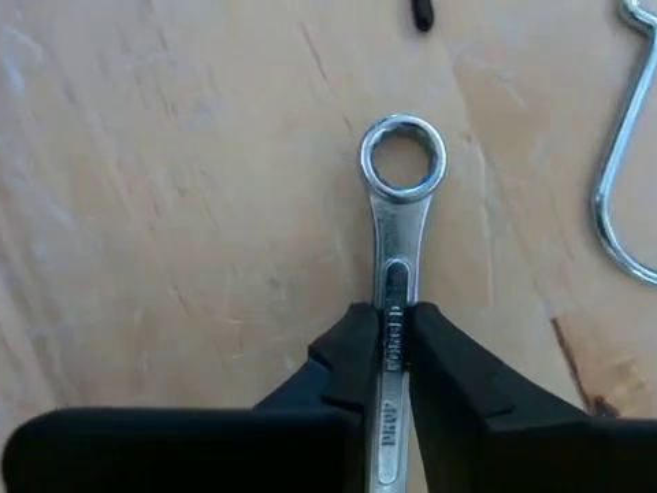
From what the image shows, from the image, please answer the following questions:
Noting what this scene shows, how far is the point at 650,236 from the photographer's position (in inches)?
4.01

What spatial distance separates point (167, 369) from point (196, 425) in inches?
3.28

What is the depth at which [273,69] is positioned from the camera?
0.105 m

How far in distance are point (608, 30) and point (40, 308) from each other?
0.152m

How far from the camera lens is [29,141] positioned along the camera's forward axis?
11.0cm

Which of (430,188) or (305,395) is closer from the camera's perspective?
(305,395)

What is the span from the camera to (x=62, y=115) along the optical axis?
4.28 inches

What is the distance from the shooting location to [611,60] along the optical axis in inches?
3.92

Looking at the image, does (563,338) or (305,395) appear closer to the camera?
(305,395)

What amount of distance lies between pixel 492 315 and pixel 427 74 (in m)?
0.059

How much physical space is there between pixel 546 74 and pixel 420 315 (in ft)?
0.205

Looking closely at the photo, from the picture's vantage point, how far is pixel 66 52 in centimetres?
10.7

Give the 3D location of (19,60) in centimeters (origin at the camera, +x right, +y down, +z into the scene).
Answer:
(-7.5, -4.5, 10.8)

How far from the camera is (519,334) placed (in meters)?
0.105

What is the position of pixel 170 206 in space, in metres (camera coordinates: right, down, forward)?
(-0.038, -0.010, 0.108)

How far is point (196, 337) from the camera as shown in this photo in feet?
0.362
